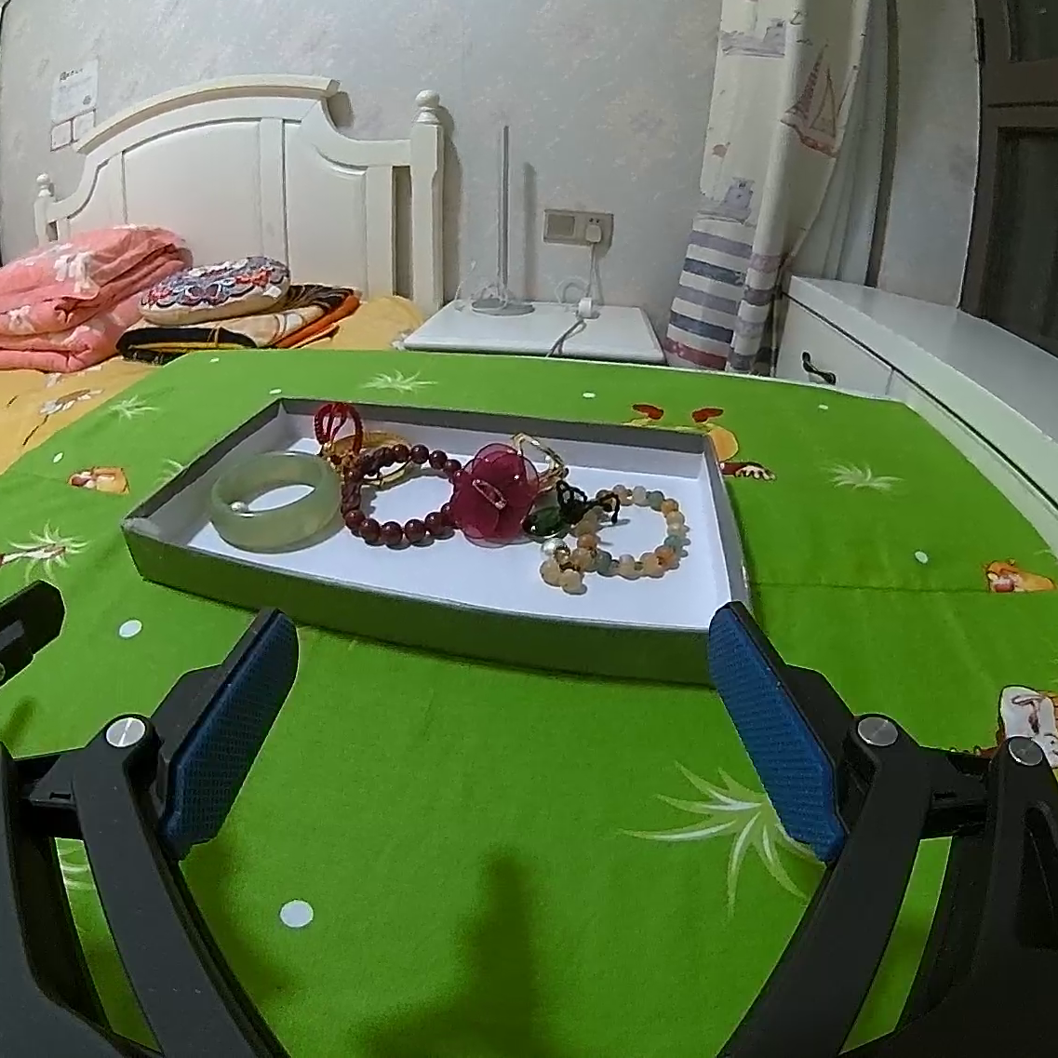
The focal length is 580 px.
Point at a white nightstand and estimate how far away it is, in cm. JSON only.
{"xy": [622, 333], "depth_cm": 119.7}
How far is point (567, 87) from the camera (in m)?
1.191
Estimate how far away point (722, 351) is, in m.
1.063
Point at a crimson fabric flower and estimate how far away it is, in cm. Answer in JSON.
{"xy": [492, 497], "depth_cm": 28.5}
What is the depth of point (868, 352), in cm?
59.1
